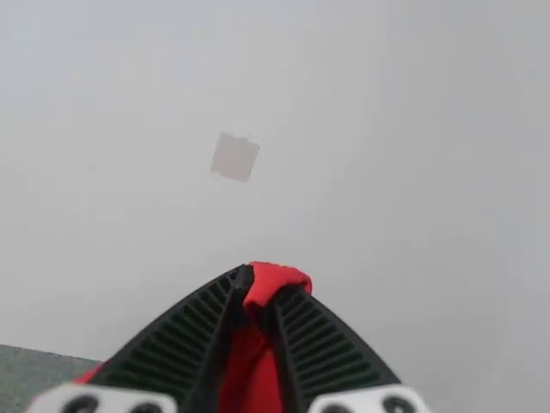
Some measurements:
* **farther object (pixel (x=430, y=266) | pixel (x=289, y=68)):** pixel (x=430, y=266)
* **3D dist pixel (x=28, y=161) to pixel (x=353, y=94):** 46.2 centimetres
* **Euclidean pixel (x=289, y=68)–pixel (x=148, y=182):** 25.7 centimetres
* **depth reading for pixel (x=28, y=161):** 53.4 centimetres
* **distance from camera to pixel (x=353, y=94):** 55.7 centimetres
